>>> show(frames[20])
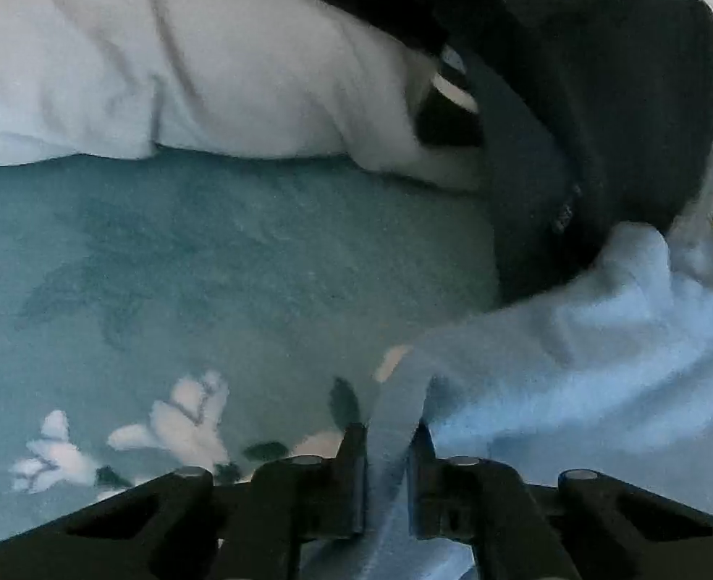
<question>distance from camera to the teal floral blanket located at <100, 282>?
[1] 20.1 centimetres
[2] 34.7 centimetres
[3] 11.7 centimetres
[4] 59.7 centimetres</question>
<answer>[1]</answer>
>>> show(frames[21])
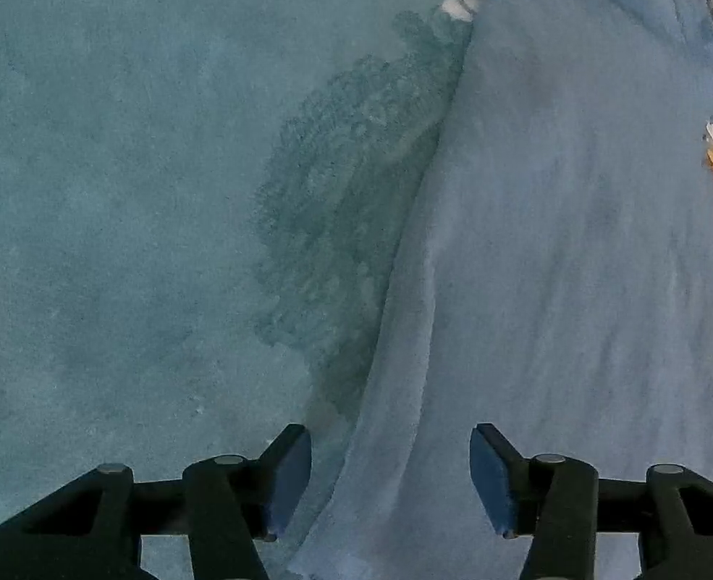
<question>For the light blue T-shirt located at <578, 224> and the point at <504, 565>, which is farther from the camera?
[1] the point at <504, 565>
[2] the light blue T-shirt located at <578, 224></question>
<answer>[2]</answer>
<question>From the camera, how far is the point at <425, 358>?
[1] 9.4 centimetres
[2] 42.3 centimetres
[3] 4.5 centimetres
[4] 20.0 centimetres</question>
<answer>[4]</answer>
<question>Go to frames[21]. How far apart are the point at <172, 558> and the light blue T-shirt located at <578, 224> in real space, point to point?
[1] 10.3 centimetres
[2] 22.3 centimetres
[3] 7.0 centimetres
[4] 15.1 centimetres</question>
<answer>[2]</answer>
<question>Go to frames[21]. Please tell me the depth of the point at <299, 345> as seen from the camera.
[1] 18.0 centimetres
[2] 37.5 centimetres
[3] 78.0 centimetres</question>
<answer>[1]</answer>
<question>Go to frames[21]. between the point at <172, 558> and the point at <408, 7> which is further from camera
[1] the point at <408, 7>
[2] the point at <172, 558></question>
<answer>[1]</answer>
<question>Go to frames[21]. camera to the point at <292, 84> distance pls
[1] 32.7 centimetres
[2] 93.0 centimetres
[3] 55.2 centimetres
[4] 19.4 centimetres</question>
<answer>[4]</answer>
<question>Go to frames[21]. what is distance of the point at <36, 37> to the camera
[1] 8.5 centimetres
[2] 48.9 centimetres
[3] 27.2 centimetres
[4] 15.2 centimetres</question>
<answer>[4]</answer>
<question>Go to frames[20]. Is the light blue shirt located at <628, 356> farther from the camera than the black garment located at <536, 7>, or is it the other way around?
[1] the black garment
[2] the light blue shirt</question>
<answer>[2]</answer>
